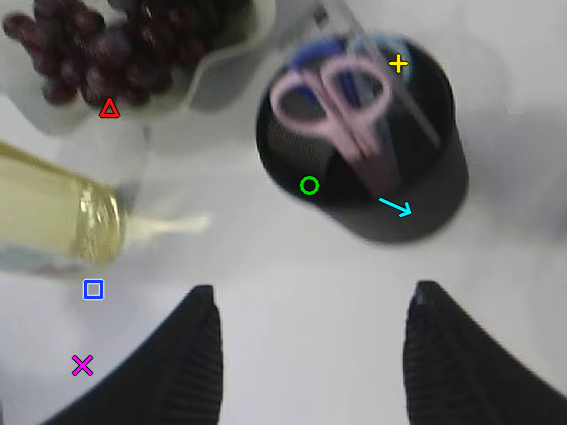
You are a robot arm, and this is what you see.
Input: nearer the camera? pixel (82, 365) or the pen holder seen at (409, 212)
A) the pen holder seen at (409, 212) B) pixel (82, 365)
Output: A
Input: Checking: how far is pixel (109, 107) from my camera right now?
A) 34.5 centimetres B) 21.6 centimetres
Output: A
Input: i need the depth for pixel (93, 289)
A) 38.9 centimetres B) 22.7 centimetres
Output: A
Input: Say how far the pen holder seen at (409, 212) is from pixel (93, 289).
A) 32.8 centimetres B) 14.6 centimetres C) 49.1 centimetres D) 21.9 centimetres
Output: D
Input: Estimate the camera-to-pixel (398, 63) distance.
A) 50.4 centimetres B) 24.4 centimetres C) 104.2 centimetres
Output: B
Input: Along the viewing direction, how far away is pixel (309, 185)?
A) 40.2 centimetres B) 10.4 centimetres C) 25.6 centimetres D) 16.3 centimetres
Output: C
